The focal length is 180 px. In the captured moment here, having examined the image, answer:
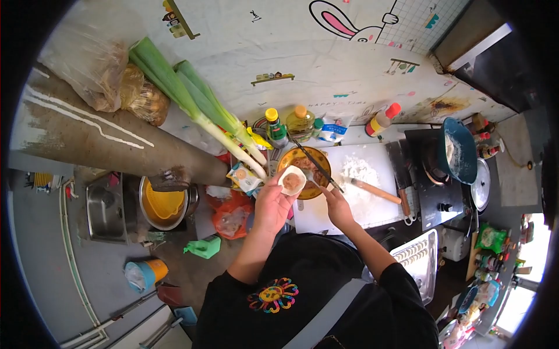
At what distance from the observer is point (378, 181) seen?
2.153 ft

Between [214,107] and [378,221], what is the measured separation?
2.320 feet

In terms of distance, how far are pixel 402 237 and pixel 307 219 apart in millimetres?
1022

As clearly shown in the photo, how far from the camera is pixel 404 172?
65.2cm

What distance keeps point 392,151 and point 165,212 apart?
1.11m

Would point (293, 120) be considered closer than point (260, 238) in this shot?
No

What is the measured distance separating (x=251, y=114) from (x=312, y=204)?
1.305ft

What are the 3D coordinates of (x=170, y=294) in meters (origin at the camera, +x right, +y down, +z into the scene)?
(-1.126, 1.117, 1.293)

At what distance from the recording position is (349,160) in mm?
673

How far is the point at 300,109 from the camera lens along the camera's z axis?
0.47m

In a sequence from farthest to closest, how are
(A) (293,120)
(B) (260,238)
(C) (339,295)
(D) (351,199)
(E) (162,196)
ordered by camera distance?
(E) (162,196)
(D) (351,199)
(A) (293,120)
(B) (260,238)
(C) (339,295)

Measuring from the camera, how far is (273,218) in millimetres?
331

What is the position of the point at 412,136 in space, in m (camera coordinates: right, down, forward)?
(0.539, -0.200, 0.578)

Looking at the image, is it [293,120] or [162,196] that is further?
[162,196]

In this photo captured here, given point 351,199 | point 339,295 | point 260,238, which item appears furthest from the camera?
point 351,199

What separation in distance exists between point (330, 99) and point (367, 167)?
0.33m

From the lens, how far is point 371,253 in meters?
0.38

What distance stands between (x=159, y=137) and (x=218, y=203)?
98.2cm

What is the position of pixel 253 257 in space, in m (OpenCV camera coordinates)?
(-0.056, 0.142, 0.326)

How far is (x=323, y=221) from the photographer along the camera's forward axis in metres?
0.68

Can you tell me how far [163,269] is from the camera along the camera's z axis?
1294mm

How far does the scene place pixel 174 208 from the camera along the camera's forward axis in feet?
2.58

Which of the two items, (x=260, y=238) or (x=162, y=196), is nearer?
(x=260, y=238)
